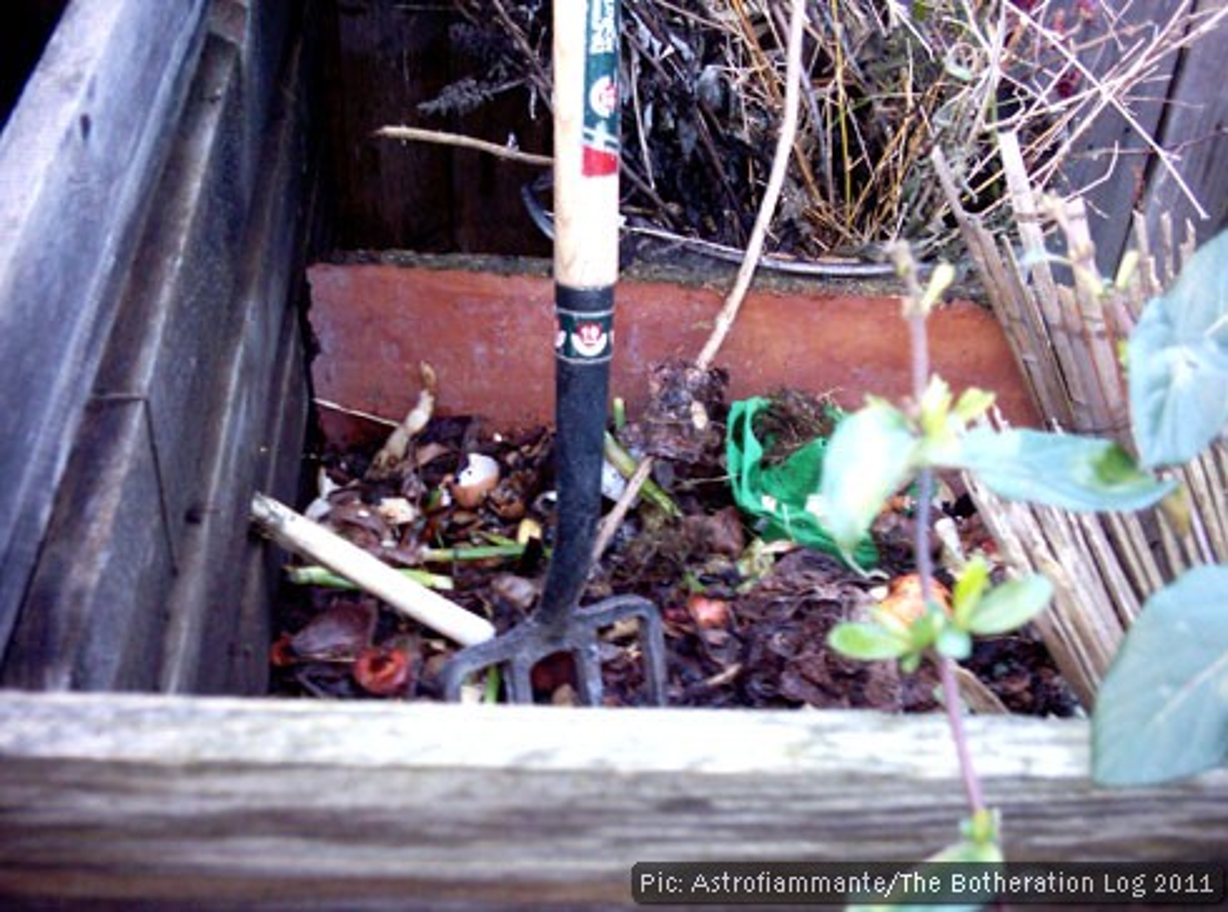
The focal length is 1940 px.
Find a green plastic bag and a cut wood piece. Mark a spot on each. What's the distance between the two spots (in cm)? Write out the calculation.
Green plastic bag: at (780, 487), depth ≈ 128.6 cm
Cut wood piece: at (367, 572), depth ≈ 119.0 cm
Difference in the image plane ≈ 26.6 cm
Depth difference = 128.6 - 119.0 = 9.6 cm
Straight-line distance = sqrt(difference in the image plane^2 + depth difference^2) = sqrt(26.6^2 + 9.6^2) = 28.3 cm
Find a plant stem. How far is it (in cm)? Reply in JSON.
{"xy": [923, 524], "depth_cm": 82.4}
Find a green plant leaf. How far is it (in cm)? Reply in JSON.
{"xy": [1058, 469], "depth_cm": 81.8}
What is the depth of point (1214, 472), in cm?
103.4
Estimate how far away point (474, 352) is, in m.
1.35
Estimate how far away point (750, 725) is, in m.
0.82
